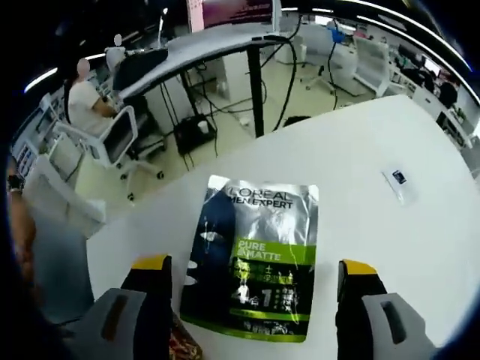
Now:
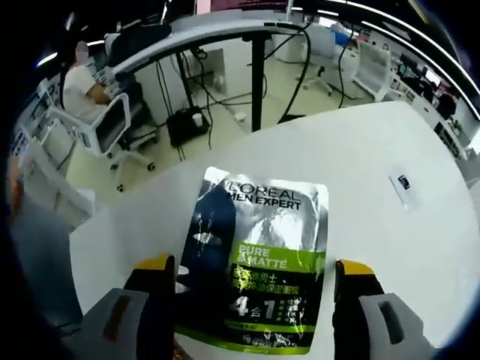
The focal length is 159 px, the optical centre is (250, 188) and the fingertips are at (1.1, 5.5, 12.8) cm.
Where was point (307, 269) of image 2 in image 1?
[299, 261]
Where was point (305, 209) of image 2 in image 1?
[297, 208]
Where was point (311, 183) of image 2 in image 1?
[303, 184]
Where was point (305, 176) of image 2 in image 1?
[301, 178]
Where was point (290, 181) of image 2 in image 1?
[283, 184]
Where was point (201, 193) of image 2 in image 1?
[206, 197]
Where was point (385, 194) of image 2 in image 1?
[380, 191]
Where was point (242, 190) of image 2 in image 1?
[241, 194]
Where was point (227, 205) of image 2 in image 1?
[228, 207]
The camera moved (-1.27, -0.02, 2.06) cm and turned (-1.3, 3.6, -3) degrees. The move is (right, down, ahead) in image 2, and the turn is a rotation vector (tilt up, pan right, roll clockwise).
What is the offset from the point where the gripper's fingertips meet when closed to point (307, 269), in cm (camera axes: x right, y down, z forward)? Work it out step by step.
Same point in image 1: (299, 261)
Lens distortion: too large to triangulate
Depth by eye ≈ 10.8 cm
Right of the camera ≈ 4.5 cm
Down from the camera ≈ 6.4 cm
From the fingertips = (right, down, depth) − fingertips = (4.5, 6.4, 10.8) − (1.1, 5.5, 12.8) = (3.4, 0.9, -2.0) cm
Between the fingers? maybe
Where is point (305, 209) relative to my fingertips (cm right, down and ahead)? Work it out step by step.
Same point in image 1: (297, 208)
Lens distortion: small
Without the rotation = (297, 208) rotated by (1.3, -3.6, 3) degrees = (285, 206)
Shift in x = 285 − 305 = -20 px
Pixels from centre = 285 − 250 = 35 px
Depth = (focal length × move right − pixels from centre × move ahead) / shift = (159 × (-1.27) − 35 × 2.06) / (-20) = (-201.93 − 72.1) / (-20) = -274.03 / (-20) = 13.7 cm
Right of the camera ≈ 5.0 cm
Down from the camera ≈ 2.0 cm
From the fingertips = (right, down, depth) − fingertips = (5.0, 2.0, 13.7) − (1.1, 5.5, 12.8) = (3.9, -3.5, 0.9) cm
Between the fingers? no
